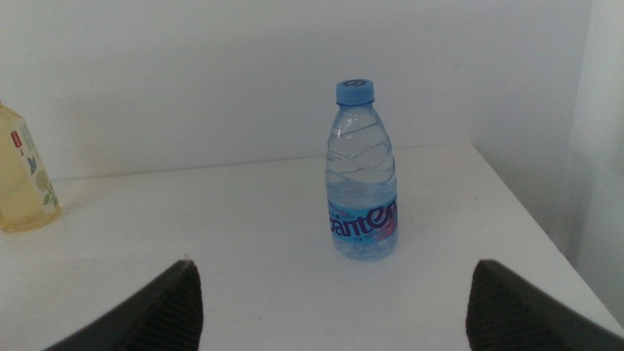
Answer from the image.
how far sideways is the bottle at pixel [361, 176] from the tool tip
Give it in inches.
For the bottle at pixel [361, 176]: 1.3 inches to the right.

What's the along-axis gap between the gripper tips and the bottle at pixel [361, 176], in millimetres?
About 249 millimetres, forward only.

